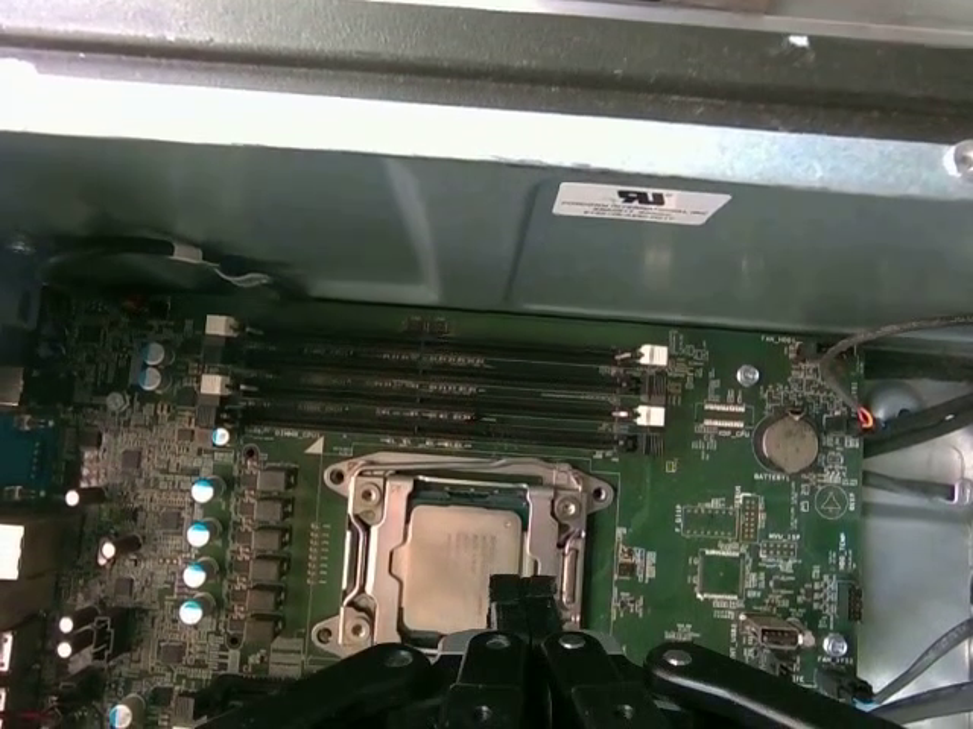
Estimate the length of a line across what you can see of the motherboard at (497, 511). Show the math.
Actual size ≈ 28.2 cm
Endpoints: (70, 511), (859, 511)
Apparent size = 859 - 70 = 789 px
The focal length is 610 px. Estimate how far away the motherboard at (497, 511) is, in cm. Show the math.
Distance from the camera = focal length * actual size / apparent size = 610 * 28.2 / 789 = 21.8 cm
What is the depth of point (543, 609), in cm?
13.1
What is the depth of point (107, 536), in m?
0.212
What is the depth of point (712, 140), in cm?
7.2
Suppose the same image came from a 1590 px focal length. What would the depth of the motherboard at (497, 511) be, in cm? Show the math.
Distance from the camera = focal length * actual size / apparent size = 1590 * 28.2 / 789 = 56.8 cm
